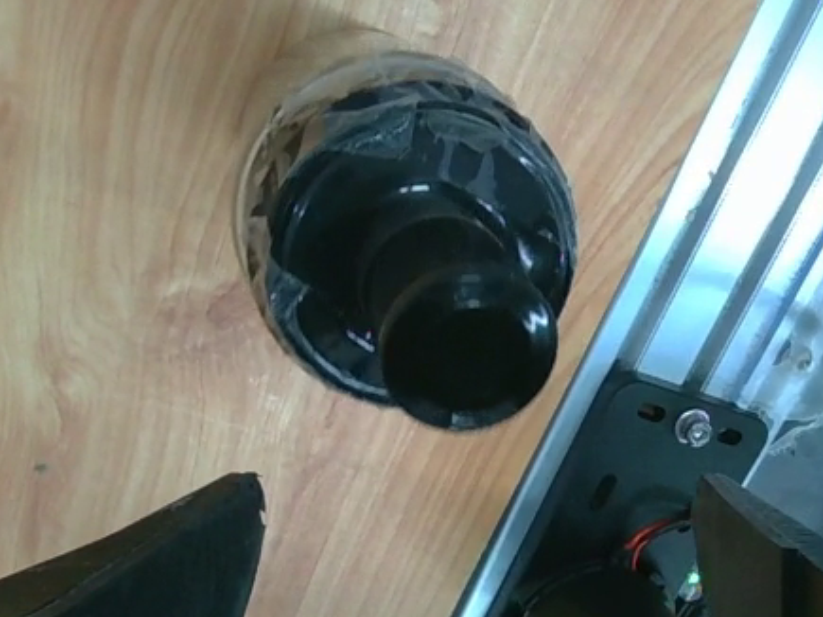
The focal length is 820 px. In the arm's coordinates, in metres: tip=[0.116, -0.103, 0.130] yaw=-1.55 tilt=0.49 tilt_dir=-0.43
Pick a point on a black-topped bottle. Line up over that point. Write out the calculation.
Black-topped bottle: pixel (405, 212)
Going straight down, the gripper lands at: (402, 299)
Error right in the picture ≈ -0.011 m
Error up in the picture ≈ 0.052 m
Picture right, in the arm's axes = (cos(yaw), sin(yaw)) = (cos(-1.55), sin(-1.55)) = (0.021, -1.000)
Picture up, in the arm's axes = (-sin(yaw), cos(yaw)) = (1.000, 0.021)
Move = error right * picture right + error up * picture up = -0.011 * (0.021, -1.000) + 0.052 * (1.000, 0.021) = (0.052, 0.012) m
Goal = tip + move = (0.116, -0.103) + (0.052, 0.012) = (0.168, -0.091) m
Distance to move = sqrt(0.052^2 + 0.012^2) = 0.053 m
Lined up to begin with (within 0.02 m)? 0.053 >= 0.02, so no
